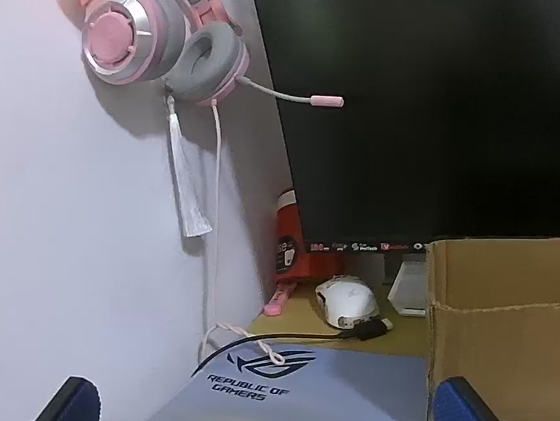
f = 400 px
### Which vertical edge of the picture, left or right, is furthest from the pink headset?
Right.

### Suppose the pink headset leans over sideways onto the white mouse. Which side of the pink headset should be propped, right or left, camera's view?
Right.

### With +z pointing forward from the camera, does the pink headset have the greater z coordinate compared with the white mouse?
No.

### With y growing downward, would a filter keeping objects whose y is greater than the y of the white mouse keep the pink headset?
No.

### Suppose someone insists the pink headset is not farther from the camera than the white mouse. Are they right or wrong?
Right.

